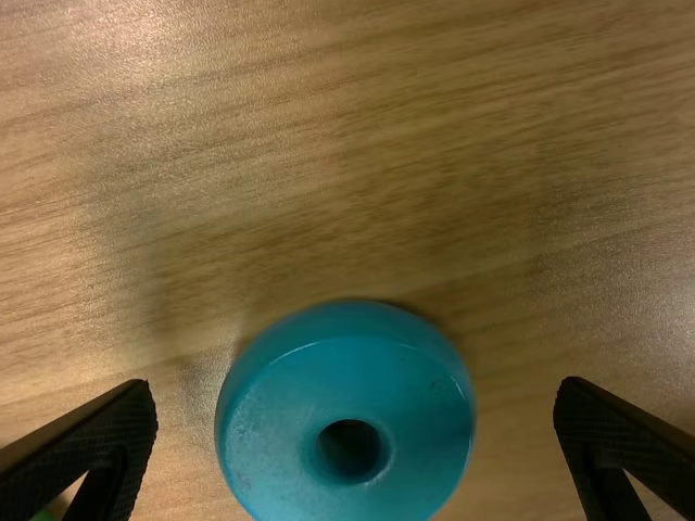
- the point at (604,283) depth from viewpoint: 11 centimeters
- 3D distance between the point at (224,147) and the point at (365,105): 3 centimeters
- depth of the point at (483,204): 10 centimeters
